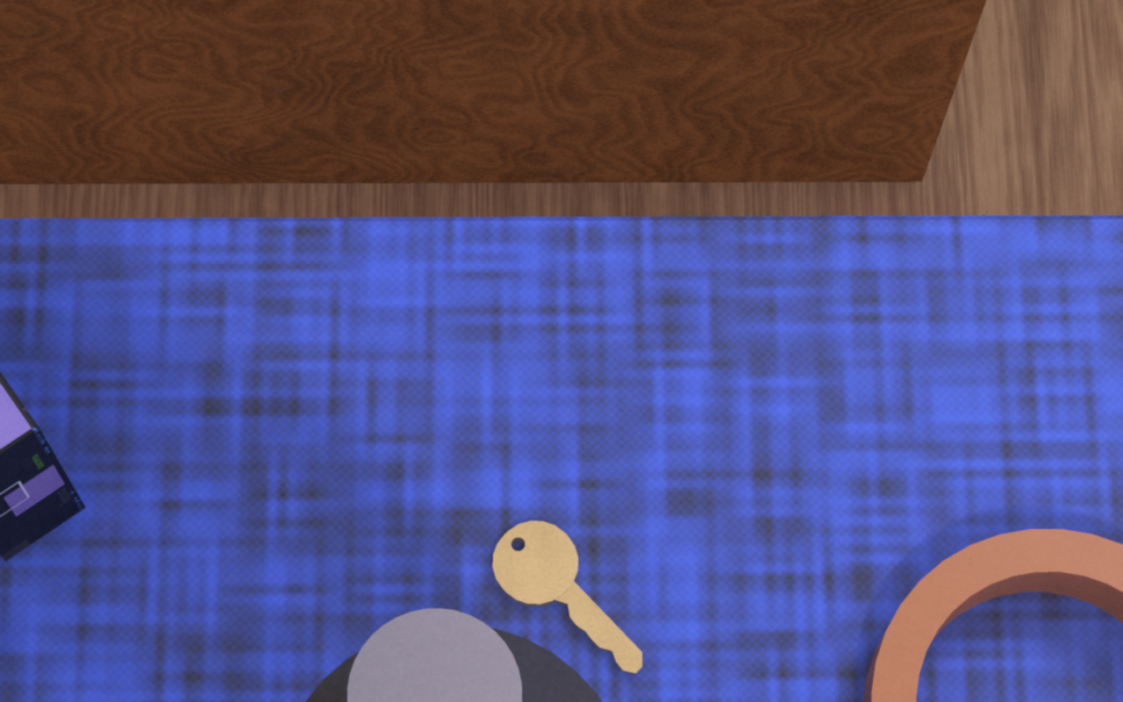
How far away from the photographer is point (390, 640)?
1.597 ft

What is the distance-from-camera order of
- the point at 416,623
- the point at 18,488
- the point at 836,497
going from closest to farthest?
the point at 416,623
the point at 18,488
the point at 836,497

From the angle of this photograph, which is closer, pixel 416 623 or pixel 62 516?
pixel 416 623

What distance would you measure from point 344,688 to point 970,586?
0.25m

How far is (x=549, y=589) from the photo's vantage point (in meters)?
0.79

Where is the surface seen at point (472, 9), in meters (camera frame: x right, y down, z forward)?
(-0.048, -0.185, 1.531)

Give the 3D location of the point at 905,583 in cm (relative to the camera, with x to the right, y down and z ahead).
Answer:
(9.7, 6.6, 80.0)

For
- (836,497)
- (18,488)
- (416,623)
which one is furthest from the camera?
(836,497)

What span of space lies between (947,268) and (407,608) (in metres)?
0.19

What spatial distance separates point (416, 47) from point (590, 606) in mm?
826

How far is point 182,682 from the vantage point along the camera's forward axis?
2.588 ft

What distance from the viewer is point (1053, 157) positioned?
1783 millimetres

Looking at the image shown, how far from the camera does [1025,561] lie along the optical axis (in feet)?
2.55

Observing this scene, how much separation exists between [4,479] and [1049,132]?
115.3cm

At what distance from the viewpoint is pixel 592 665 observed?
0.79 metres

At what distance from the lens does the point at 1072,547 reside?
30.65 inches

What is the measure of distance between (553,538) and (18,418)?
159 millimetres

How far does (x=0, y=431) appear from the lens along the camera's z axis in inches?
28.61

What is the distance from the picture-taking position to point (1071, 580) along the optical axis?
78.3cm

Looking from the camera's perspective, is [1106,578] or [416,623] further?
[1106,578]

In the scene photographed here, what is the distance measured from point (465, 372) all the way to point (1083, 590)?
186mm

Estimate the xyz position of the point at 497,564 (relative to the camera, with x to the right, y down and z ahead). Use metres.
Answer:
(-0.018, 0.060, 0.796)
